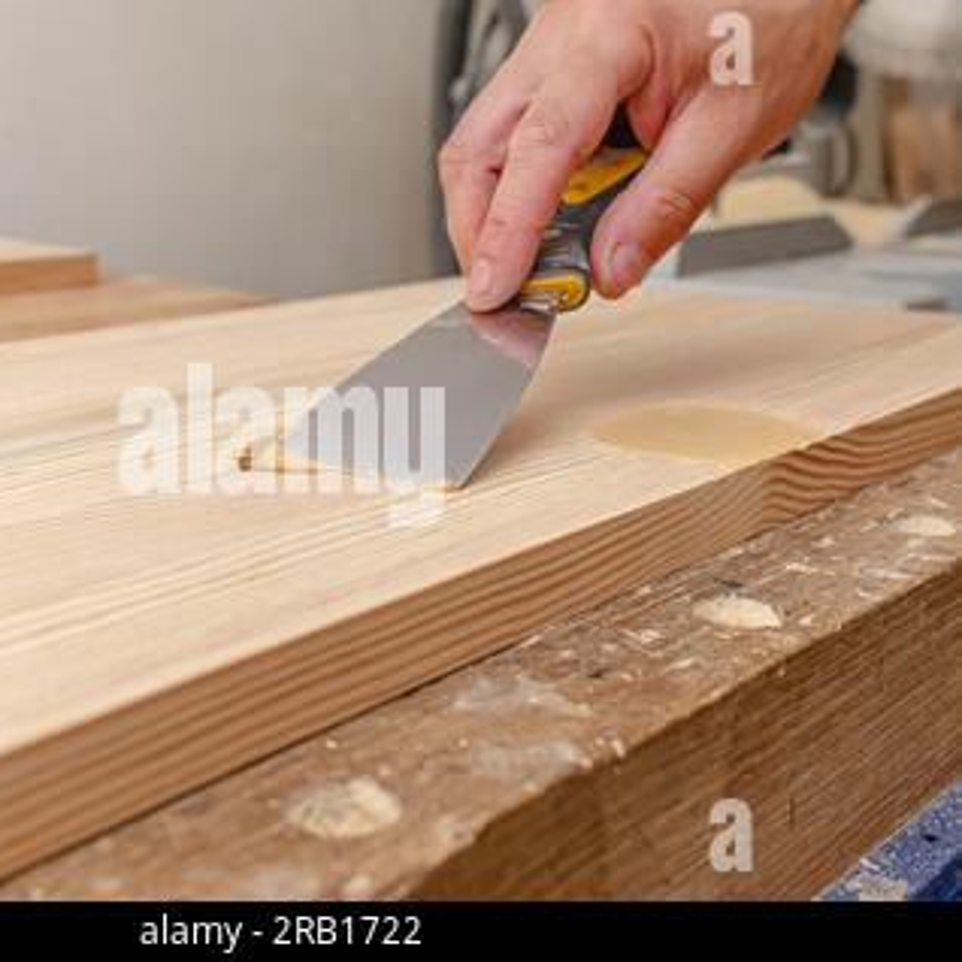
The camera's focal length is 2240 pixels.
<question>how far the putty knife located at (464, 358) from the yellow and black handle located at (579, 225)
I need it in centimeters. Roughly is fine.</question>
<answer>9 centimeters.</answer>
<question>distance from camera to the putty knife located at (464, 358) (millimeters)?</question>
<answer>743 millimeters.</answer>
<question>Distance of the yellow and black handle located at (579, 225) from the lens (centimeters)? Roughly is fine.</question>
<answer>80 centimeters.</answer>
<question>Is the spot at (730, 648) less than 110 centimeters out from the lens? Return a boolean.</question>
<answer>True</answer>
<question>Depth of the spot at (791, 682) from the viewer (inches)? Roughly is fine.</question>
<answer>25 inches.</answer>
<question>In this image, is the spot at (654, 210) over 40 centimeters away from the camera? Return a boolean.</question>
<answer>True</answer>
